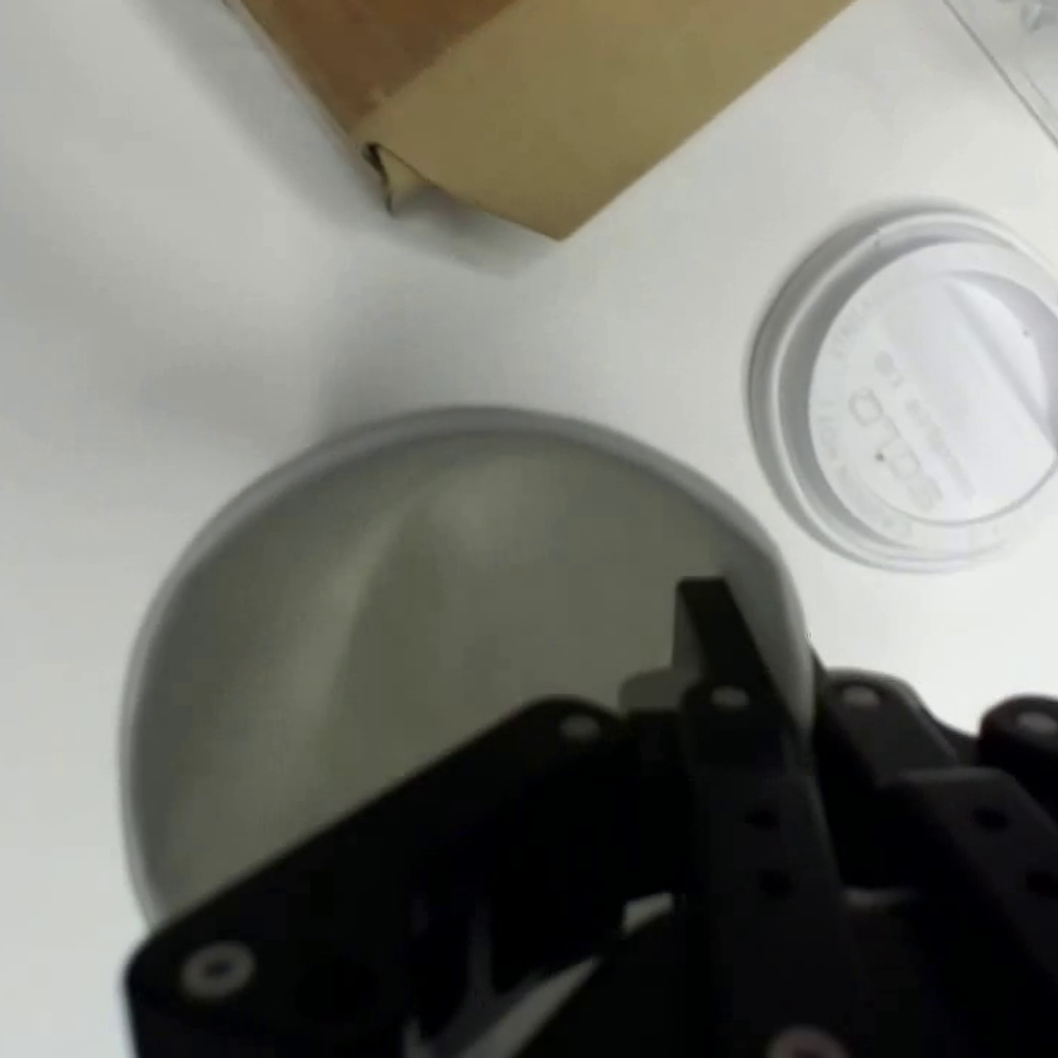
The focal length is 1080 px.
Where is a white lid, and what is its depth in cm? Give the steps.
Location: (933, 388)
Endpoints: (807, 531), (1025, 249)
Size in pixels = sqrt((1025 - 807)^2 + (531 - 249)^2) = 356 px
Physical size ≈ 8.6 cm
Depth = focal length * physical size / size in pixels = 1080 * 8.6 / 356 = 26.1 cm
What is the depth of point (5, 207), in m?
0.247
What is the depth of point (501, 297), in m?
0.267
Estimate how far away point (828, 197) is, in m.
0.272
